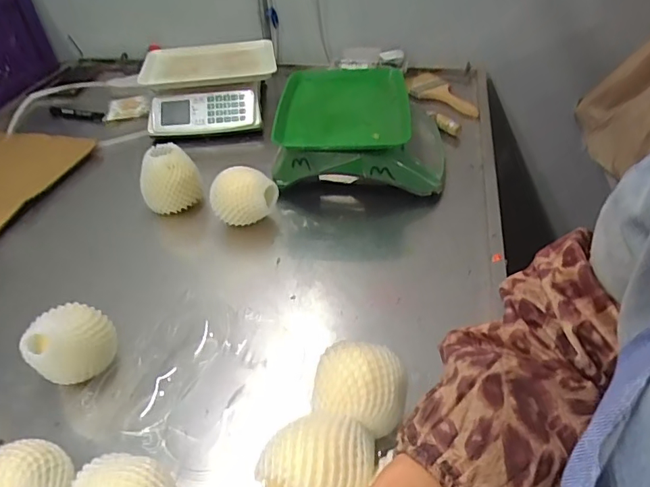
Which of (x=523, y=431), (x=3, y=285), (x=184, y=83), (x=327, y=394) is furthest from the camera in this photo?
(x=184, y=83)

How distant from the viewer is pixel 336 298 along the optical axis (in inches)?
26.69

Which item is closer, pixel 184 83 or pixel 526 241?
pixel 184 83

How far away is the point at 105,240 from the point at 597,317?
2.218 feet

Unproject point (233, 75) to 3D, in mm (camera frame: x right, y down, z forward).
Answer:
(-181, -334, 990)

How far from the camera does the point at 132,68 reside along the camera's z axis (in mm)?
1209

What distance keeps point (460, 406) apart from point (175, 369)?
38.0cm

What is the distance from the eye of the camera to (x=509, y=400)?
0.30 meters

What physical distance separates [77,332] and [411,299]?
1.329ft

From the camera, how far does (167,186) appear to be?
0.79 metres

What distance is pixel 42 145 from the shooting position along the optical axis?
91.3 cm

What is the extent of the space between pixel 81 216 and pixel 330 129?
464 mm

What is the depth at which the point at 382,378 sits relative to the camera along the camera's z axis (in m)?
0.47

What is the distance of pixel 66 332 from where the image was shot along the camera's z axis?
0.53 meters

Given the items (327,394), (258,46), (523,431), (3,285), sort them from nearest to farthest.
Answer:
(523,431), (327,394), (3,285), (258,46)

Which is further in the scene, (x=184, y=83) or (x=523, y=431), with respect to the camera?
(x=184, y=83)

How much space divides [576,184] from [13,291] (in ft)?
4.01

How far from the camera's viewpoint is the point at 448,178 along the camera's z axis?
85.4 cm

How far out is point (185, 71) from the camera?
3.389ft

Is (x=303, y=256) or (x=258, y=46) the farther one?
(x=258, y=46)

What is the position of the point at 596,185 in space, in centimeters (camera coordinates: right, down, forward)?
(68.6, -14.8, 126.4)

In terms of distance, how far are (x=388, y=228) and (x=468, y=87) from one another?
526 millimetres

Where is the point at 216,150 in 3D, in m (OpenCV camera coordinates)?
(-0.223, -0.193, 1.030)
